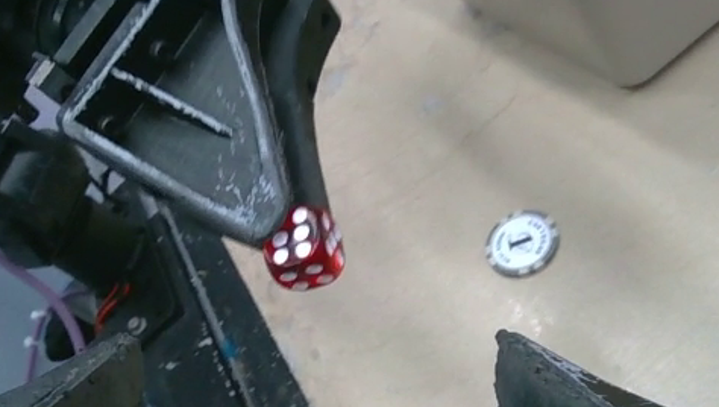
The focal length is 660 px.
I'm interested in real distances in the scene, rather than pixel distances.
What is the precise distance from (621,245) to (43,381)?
0.291 m

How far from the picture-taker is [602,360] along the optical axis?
0.305m

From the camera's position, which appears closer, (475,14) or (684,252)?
(684,252)

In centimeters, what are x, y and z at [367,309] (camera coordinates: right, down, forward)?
(0.5, 6.4, 39.6)

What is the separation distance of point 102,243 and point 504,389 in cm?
43.2

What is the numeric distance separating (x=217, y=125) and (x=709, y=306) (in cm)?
22.9

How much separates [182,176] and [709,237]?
245 mm

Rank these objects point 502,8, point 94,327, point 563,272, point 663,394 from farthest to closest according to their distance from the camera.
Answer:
point 94,327 > point 502,8 > point 563,272 > point 663,394

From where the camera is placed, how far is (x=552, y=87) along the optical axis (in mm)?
412

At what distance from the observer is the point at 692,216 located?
321 millimetres

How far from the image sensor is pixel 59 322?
0.546m

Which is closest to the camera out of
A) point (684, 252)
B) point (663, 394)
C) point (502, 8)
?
point (663, 394)

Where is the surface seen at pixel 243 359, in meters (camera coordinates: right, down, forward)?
(-0.077, 0.102, 0.426)

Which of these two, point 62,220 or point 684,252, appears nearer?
point 684,252

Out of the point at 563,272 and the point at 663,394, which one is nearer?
the point at 663,394

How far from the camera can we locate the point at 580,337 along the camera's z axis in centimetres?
31.7

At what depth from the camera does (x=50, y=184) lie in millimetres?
453

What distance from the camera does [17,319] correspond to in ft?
1.972

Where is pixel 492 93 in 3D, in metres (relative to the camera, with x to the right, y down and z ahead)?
(0.086, -0.071, 0.437)

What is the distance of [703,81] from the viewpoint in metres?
0.359

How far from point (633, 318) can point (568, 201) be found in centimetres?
7.8

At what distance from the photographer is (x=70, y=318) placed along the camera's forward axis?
535mm

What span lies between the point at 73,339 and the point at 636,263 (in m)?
0.411
